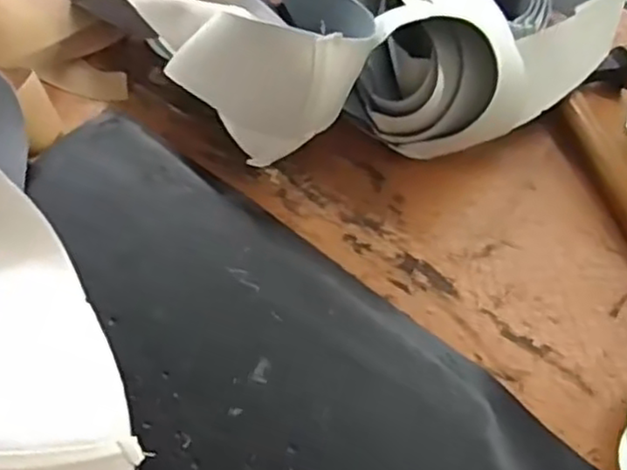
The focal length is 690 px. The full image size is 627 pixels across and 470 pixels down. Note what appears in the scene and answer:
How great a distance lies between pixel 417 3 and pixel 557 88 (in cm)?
12.4

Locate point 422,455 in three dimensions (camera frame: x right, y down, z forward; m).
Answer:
(0.060, 0.122, 0.386)

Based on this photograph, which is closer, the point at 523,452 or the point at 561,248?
the point at 523,452

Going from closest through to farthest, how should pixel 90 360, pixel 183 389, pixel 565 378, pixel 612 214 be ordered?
1. pixel 90 360
2. pixel 183 389
3. pixel 565 378
4. pixel 612 214

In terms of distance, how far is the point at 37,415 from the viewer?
1.076ft

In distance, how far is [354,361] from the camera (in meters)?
0.41

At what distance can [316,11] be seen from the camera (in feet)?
1.68

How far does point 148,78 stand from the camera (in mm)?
536

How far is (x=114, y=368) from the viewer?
14.13 inches

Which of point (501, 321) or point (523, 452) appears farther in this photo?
point (501, 321)

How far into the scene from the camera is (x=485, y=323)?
45.5 centimetres

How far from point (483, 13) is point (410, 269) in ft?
0.59

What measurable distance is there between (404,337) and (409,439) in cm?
5.9

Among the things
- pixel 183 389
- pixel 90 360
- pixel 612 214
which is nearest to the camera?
pixel 90 360

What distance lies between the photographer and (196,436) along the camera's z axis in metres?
0.38

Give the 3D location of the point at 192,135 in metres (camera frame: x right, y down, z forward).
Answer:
(-0.090, -0.075, 0.517)

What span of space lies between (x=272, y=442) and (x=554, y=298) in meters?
0.21

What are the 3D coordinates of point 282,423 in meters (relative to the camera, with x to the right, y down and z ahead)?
(-0.018, 0.106, 0.392)

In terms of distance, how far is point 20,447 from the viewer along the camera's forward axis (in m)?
0.31

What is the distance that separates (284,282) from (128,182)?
0.406 ft

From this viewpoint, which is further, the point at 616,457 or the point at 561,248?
the point at 561,248

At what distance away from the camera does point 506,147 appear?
0.53 metres

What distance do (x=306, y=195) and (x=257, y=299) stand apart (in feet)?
0.32
